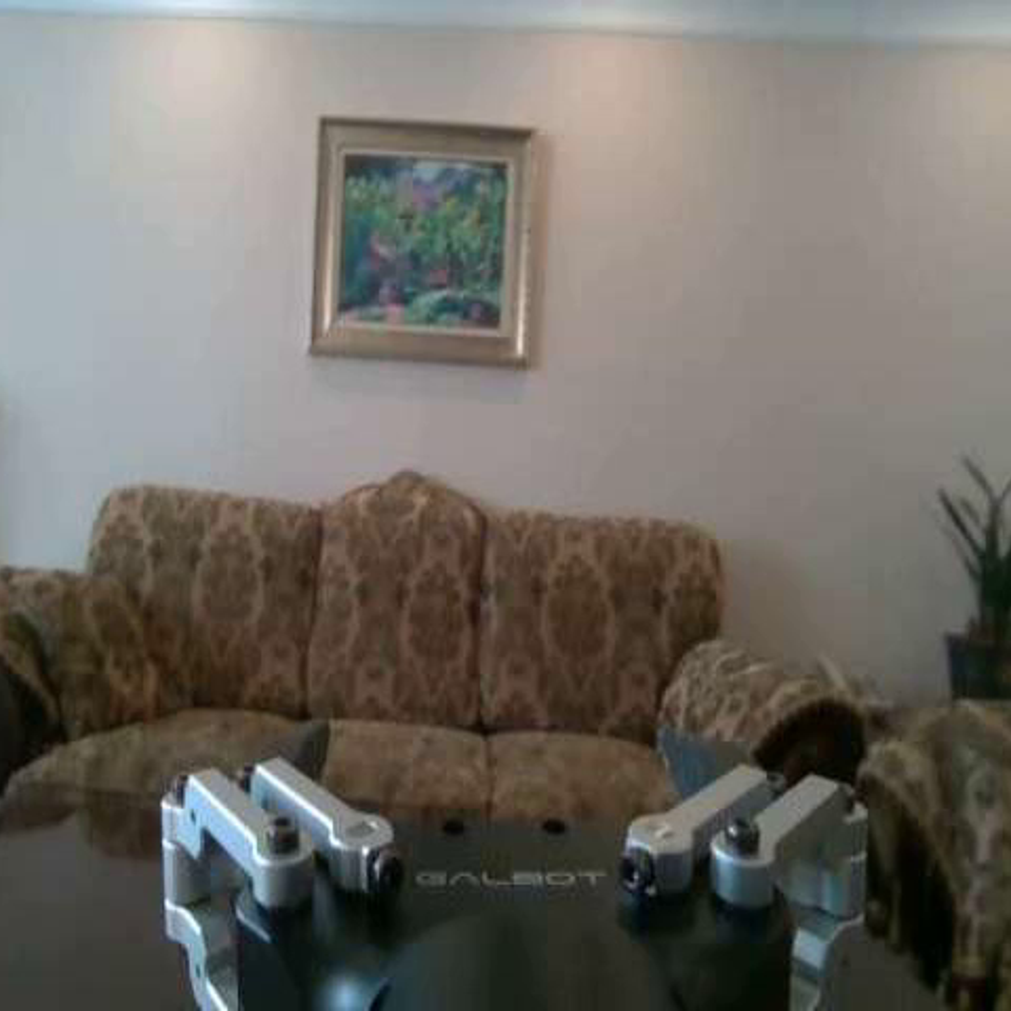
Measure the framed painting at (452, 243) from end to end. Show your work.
Actual size ≈ 77.0 cm
Endpoints: (317, 237), (530, 247)
Size in pixels = √((530 − 317)² + (247 − 237)²) = 213 px
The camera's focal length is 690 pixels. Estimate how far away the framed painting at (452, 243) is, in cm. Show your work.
Depth = focal length × actual size / size in pixels = 690 × 77.0 / 213 = 249.4 cm
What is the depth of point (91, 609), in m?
1.822
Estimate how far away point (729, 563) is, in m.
2.424
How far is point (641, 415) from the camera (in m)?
2.452
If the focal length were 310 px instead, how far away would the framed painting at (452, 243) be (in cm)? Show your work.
Depth = focal length × actual size / size in pixels = 310 × 77.0 / 213 = 112.1 cm
